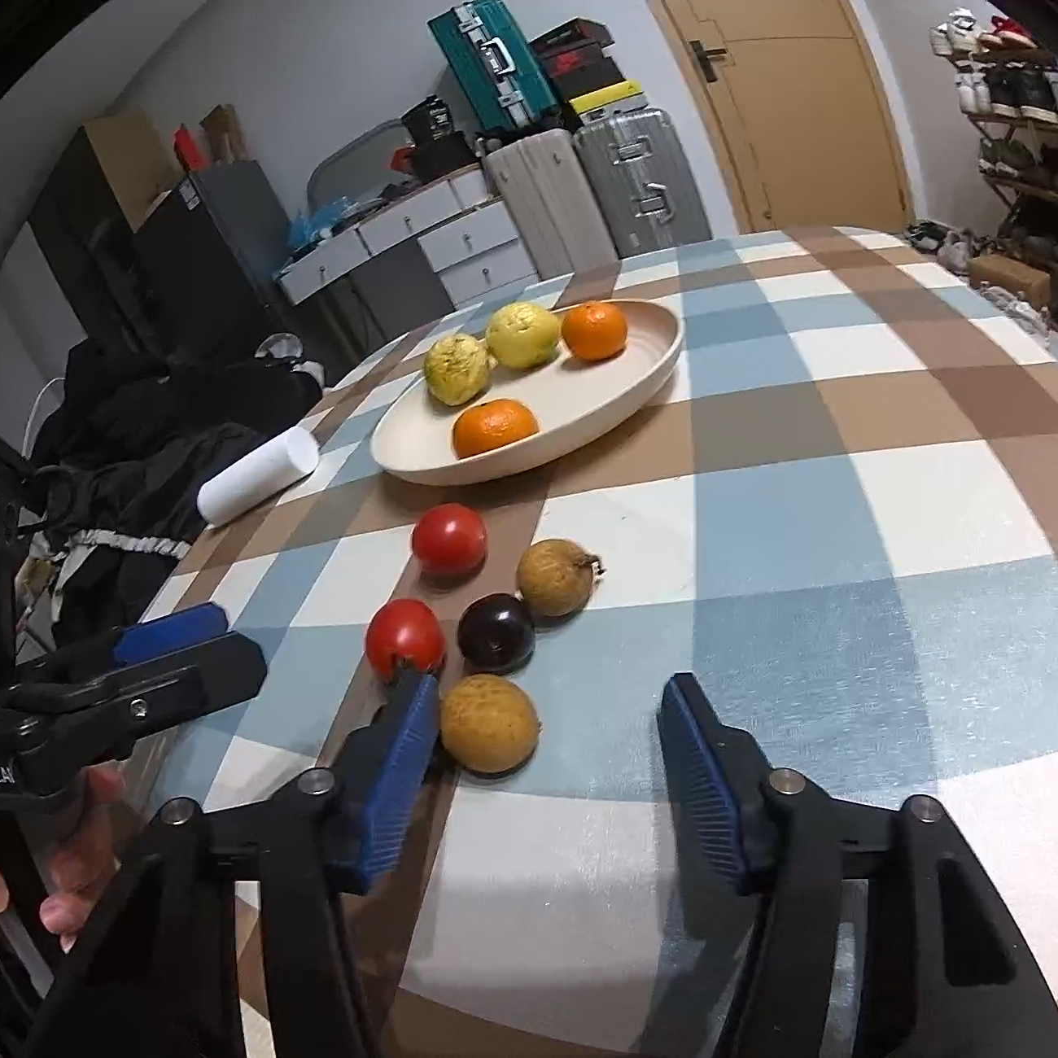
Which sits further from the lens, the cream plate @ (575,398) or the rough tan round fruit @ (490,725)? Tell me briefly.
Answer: It would be the cream plate.
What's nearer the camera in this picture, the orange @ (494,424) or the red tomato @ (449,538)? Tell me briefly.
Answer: The red tomato is nearer.
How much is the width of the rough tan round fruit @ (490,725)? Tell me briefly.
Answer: Probably around 2.9 cm.
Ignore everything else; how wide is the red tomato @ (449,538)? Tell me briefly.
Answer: Just about 3.2 cm.
